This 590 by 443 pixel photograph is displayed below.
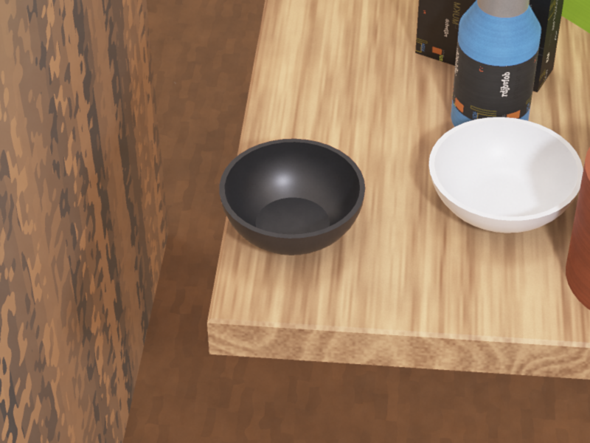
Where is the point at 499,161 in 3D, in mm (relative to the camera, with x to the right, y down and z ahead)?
(122, -36, 856)

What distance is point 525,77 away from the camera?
85.1 centimetres

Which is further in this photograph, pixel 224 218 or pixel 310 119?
pixel 224 218

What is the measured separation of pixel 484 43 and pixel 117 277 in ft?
2.289

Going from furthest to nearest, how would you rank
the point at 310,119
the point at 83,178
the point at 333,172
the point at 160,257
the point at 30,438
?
the point at 160,257 > the point at 83,178 > the point at 30,438 > the point at 310,119 > the point at 333,172

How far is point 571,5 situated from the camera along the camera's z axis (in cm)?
96.0

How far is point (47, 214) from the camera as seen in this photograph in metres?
1.139

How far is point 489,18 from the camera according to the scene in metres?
0.828

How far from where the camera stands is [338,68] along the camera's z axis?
93.3 centimetres

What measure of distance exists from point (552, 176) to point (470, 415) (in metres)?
0.752

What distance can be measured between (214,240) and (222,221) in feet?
0.113

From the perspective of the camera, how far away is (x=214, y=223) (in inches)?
69.64

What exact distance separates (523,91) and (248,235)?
0.197 meters

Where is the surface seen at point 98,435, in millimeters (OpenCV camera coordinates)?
(-192, 208, 1397)

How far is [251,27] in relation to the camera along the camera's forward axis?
2.055m

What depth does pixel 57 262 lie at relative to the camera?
3.876ft

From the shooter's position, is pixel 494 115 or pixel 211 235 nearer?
pixel 494 115
